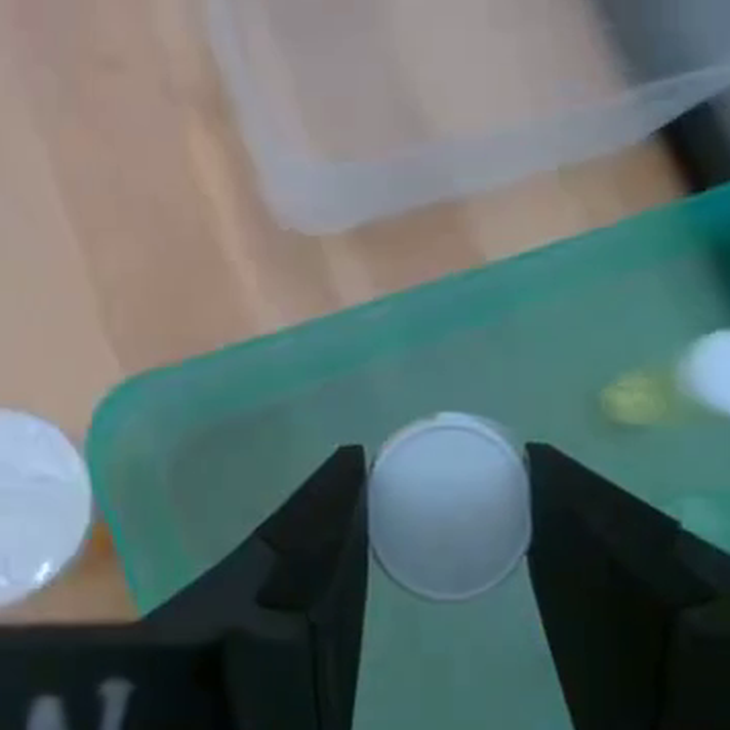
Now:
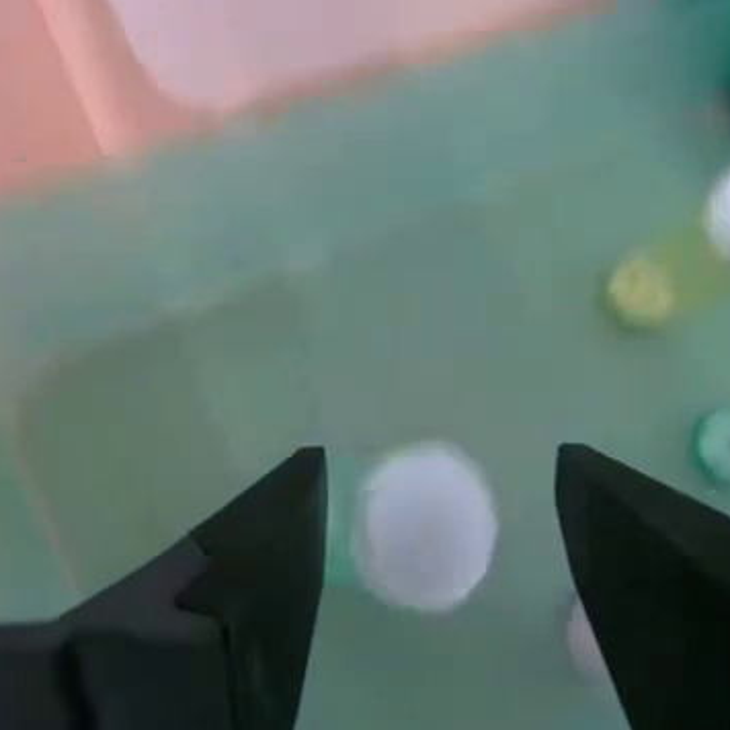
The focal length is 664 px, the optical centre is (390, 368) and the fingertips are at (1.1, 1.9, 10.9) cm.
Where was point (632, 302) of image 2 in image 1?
[626, 405]
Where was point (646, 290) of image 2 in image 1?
[641, 396]
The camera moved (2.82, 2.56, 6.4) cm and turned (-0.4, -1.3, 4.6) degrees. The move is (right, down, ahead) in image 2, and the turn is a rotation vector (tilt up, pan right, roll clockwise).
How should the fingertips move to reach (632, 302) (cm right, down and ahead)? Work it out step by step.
Match in image 1: (626, 405)
Lens distortion: small
Corrected for the turn = (626, 405) rotated by (0.4, 1.3, -4.6) degrees = (645, 381)
Parallax in y = 381 - 302 = 79 px
Pixels from centre = 381 - 368 = 13 px
Depth = (focal length · move down - pixels from centre · move ahead) / parallax = (664 · 2.56 - 13 · 6.4) / 79 = (1699.84 - 83.2) / 79 = 1616.64 / 79 = 20.5 cm
Right of the camera = (x - centre x) · depth / focal length = (632 - 390) · 20.5 / 664 = 7.5 cm
Down from the camera = (y - centre y) · depth / focal length = (302 - 368) · 20.5 / 664 = -2.0 cm
From the fingertips = (right, down, depth) - fingertips = (7.5, -2.0, 20.5) - (1.1, 1.9, 10.9) = (6.4, -3.9, 9.6) cm
Between the fingers? no
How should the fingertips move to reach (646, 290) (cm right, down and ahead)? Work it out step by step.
Match in image 1: (641, 396)
Lens distortion: small
Corrected for the turn = (641, 396) rotated by (0.4, 1.3, -4.6) degrees = (660, 371)
Parallax in y = 371 - 290 = 81 px
Pixels from centre = 371 - 368 = 3 px
Depth = (focal length · move down - pixels from centre · move ahead) / parallax = (664 · 2.56 - 3 · 6.4) / 81 = (1699.84 - 19.2) / 81 = 1680.64 / 81 = 20.7 cm
Right of the camera = (x - centre x) · depth / focal length = (646 - 390) · 20.7 / 664 = 8.0 cm
Down from the camera = (y - centre y) · depth / focal length = (290 - 368) · 20.7 / 664 = -2.4 cm
From the fingertips = (right, down, depth) - fingertips = (8.0, -2.4, 20.7) - (1.1, 1.9, 10.9) = (6.9, -4.3, 9.8) cm
Between the fingers? no
